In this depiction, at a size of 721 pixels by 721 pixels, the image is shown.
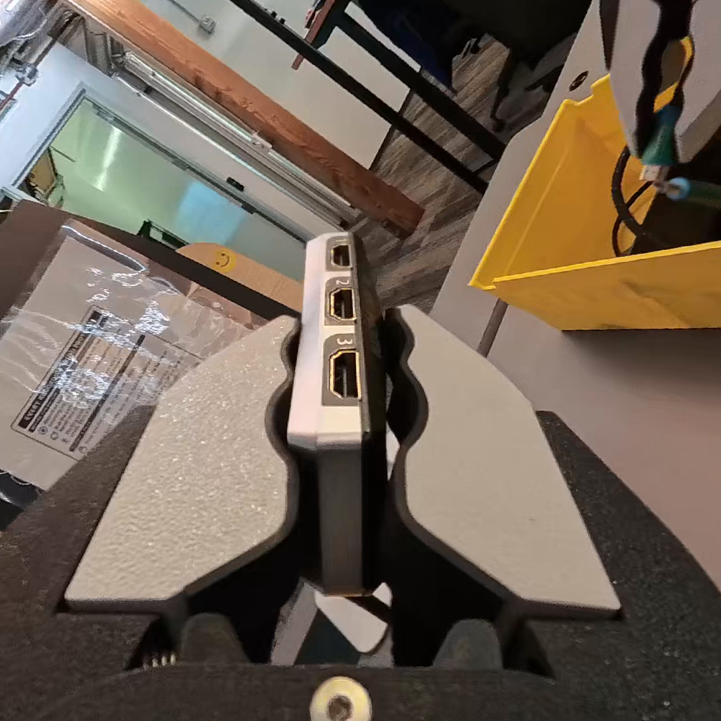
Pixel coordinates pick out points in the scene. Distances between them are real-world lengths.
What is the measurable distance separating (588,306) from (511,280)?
6.2 cm

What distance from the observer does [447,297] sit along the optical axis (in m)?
0.733

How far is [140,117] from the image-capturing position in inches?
153.44

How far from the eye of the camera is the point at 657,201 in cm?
35.7

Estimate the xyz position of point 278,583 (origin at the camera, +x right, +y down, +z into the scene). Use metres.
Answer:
(-0.012, 0.032, 0.074)

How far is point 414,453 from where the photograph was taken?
0.085 meters

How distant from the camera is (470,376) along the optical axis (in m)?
0.103

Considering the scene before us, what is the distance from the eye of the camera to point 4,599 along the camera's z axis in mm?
61

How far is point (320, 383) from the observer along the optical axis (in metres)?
0.093

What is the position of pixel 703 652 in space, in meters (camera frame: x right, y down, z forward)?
(0.039, 0.033, 0.060)

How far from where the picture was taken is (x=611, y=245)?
0.503 m

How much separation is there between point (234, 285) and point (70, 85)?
167.09 inches

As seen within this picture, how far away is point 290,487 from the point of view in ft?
0.255

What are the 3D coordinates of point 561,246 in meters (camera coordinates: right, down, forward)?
(0.191, -0.110, 0.494)

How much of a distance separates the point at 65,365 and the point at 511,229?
42.4 cm
